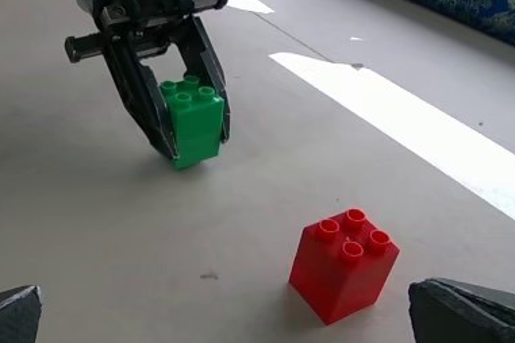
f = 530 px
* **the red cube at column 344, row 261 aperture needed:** 0.044 metres
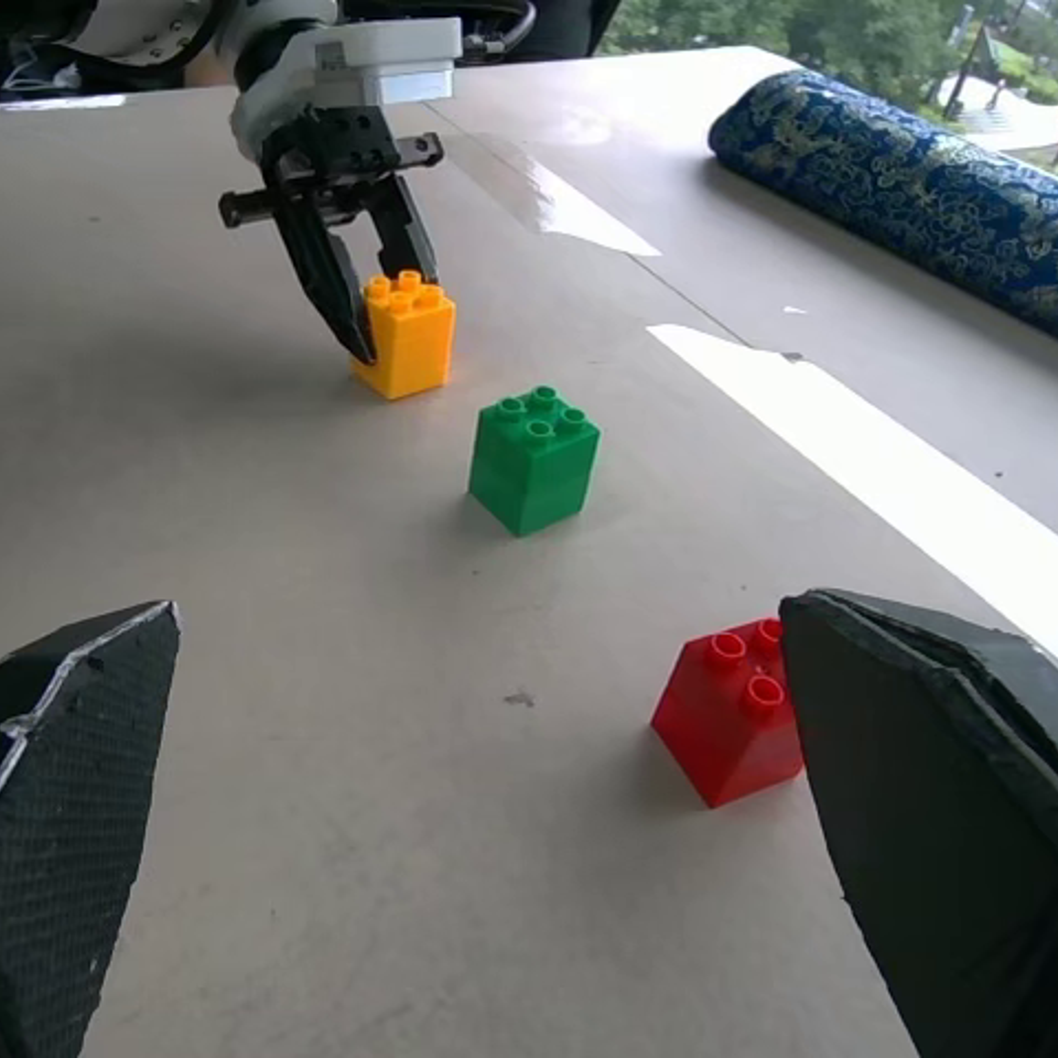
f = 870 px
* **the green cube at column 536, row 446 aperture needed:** 0.038 metres
